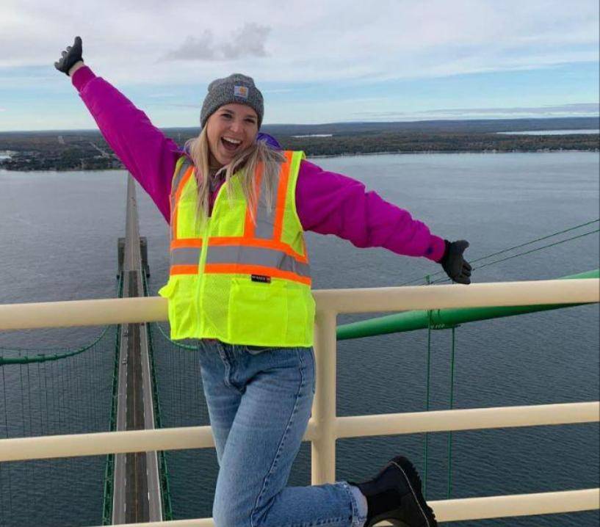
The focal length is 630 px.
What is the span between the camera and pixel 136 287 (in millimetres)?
24312

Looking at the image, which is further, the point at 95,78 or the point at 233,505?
the point at 95,78

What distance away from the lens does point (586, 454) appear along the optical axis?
57.3ft

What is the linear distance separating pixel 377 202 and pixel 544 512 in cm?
84

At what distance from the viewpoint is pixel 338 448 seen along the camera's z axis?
17156 millimetres

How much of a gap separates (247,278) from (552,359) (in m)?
20.0

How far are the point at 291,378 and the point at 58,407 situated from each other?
2551cm

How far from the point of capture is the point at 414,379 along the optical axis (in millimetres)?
18156

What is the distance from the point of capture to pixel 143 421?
23.1 metres

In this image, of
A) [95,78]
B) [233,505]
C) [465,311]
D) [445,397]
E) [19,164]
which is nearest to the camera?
[233,505]

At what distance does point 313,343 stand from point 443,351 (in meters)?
18.4

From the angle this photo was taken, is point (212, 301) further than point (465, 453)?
No

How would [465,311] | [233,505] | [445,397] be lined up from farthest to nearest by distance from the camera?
[445,397] > [465,311] > [233,505]

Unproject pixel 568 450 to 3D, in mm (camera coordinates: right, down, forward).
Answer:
(7531, 5251, 17797)

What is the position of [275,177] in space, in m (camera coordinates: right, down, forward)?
(-0.04, -0.16, 1.16)

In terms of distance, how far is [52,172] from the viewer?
436 centimetres

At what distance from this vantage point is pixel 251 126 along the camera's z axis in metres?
1.23

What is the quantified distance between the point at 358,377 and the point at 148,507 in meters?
7.27

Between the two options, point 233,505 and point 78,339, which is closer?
point 233,505

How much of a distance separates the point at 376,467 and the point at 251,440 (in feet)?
50.3

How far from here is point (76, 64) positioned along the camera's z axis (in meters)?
1.41

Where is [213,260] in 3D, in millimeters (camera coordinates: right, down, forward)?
(-155, -5, 1130)

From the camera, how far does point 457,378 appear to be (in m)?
18.1
